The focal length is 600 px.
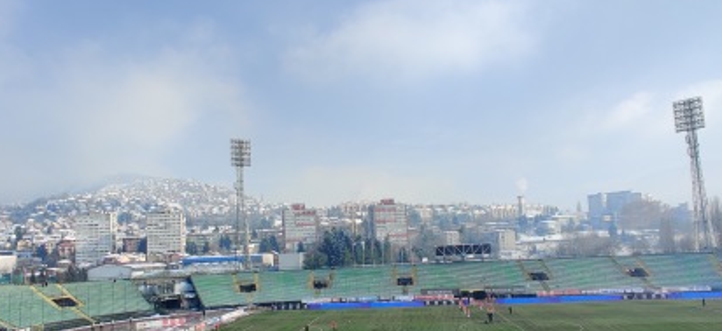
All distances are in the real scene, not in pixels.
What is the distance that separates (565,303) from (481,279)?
37.9 ft

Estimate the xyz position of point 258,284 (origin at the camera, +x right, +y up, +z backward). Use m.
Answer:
(-12.37, -14.37, -70.36)

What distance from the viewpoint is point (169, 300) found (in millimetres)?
66087

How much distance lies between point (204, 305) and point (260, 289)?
737 centimetres

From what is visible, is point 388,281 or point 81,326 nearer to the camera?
point 81,326

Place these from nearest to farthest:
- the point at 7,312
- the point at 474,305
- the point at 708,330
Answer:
1. the point at 708,330
2. the point at 7,312
3. the point at 474,305

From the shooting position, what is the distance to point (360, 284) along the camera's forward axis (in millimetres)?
71305

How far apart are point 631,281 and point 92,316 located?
5825 centimetres

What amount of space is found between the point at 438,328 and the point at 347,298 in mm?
25667

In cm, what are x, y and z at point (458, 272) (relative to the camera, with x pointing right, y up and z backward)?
(1172, -1314, -7373)

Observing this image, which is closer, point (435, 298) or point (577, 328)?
point (577, 328)

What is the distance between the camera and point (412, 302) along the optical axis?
65.8m

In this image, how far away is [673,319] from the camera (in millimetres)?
45290

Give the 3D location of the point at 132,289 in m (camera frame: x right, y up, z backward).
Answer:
(-25.68, -13.99, -64.44)

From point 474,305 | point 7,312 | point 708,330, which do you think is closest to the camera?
point 708,330

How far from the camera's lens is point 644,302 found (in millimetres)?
60980

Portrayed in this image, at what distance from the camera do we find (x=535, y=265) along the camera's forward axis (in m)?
74.9

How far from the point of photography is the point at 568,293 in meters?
67.7

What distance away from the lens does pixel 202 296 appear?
6585cm

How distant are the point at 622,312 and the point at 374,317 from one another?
20.8 m

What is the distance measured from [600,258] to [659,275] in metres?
7.41

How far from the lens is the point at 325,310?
6274cm

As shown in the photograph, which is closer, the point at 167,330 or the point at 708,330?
the point at 708,330
